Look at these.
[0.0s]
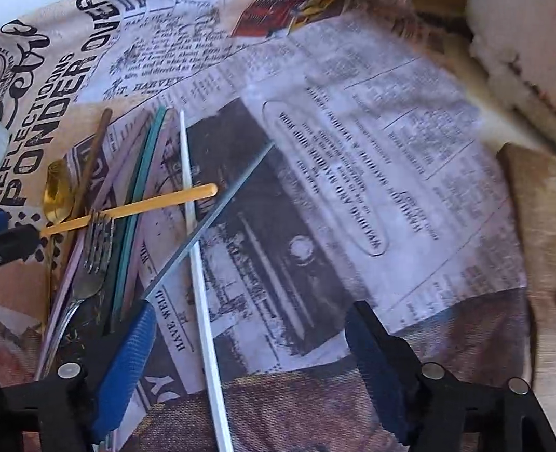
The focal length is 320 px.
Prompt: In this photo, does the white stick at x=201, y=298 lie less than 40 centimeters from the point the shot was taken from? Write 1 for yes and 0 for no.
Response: 1

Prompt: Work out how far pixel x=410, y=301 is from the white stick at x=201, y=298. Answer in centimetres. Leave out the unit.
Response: 11.5

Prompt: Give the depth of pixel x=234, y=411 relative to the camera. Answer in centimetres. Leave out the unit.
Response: 14.6

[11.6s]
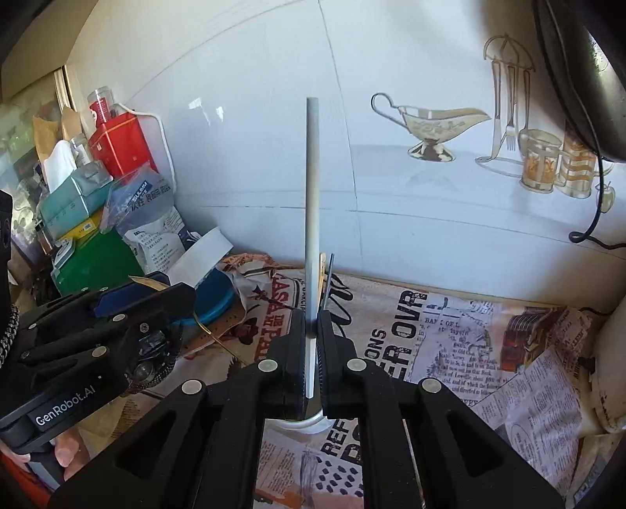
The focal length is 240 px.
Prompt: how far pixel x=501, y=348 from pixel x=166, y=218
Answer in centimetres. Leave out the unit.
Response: 63.8

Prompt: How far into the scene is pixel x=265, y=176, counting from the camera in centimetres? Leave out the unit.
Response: 35.4

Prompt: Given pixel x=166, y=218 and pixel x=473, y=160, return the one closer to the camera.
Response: pixel x=473, y=160

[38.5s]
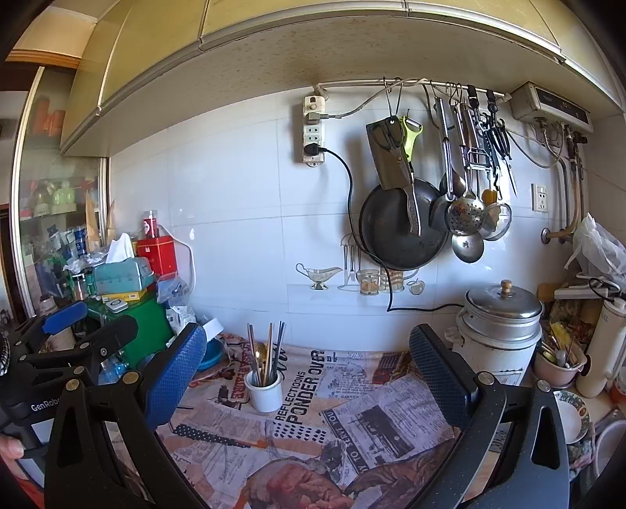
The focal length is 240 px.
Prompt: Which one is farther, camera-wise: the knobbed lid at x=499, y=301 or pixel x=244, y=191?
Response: pixel x=244, y=191

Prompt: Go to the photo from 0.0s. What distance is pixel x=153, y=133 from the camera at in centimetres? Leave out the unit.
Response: 21.2

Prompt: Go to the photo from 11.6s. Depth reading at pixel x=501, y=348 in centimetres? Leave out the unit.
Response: 27.7

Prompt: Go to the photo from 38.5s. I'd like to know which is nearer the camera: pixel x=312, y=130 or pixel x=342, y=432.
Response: pixel x=342, y=432

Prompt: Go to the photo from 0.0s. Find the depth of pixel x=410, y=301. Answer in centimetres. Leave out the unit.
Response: 16.3

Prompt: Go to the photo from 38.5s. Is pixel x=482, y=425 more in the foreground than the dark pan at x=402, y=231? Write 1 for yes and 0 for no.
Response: 1

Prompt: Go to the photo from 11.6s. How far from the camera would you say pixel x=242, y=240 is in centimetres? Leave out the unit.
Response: 48.6

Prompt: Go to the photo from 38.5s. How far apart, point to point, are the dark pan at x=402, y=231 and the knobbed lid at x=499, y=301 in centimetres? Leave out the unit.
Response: 30.1

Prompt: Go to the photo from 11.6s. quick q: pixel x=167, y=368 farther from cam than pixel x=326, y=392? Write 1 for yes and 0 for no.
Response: 1

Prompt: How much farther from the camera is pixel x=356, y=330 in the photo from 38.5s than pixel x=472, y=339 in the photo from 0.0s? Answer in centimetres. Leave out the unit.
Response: 56.3

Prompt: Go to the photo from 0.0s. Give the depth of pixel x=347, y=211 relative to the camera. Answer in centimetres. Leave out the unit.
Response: 18.6

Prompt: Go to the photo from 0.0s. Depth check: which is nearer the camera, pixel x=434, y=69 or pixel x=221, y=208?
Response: pixel x=221, y=208

